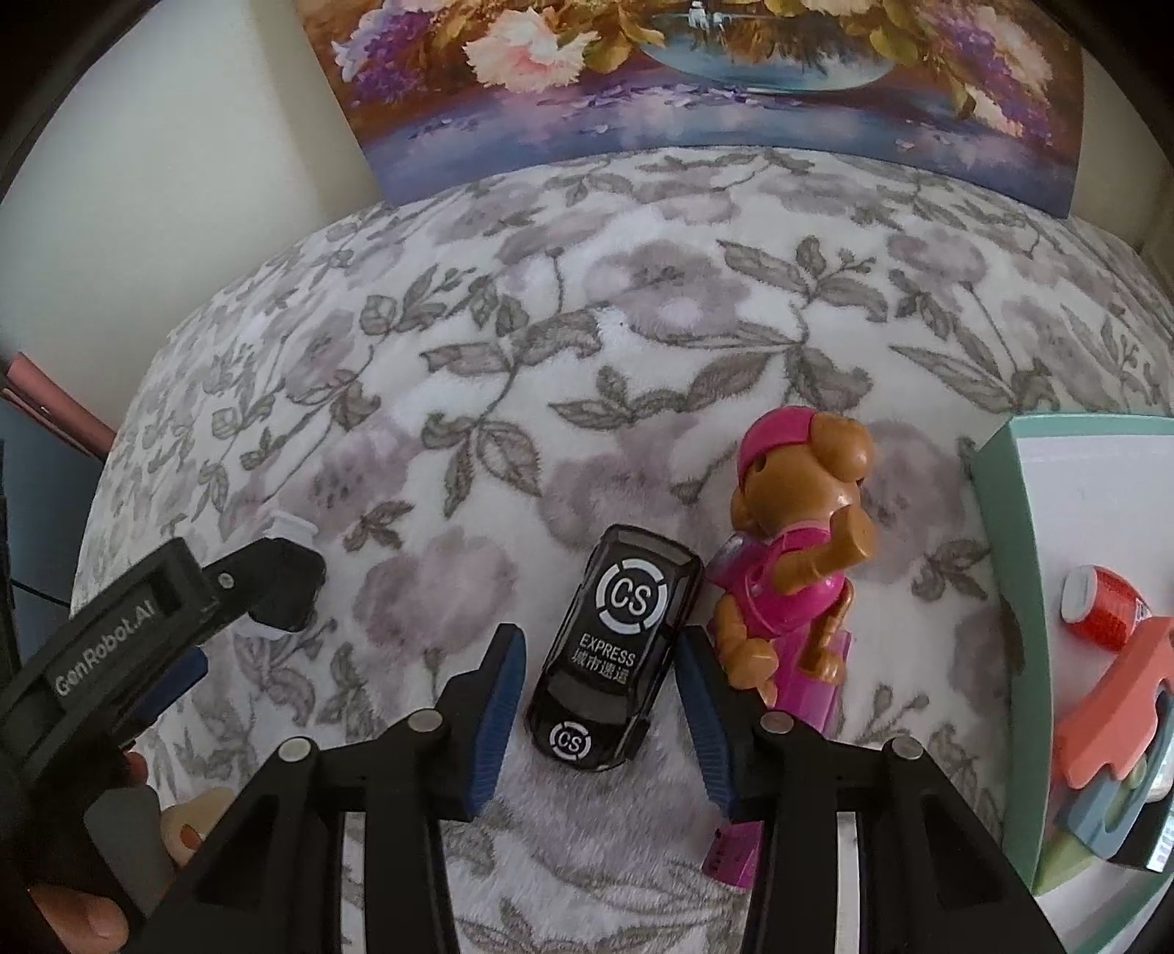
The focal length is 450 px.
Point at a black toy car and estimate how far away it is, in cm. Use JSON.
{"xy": [609, 657], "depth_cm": 10.5}
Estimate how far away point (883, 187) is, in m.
0.182
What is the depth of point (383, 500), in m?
0.171
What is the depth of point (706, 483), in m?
0.143
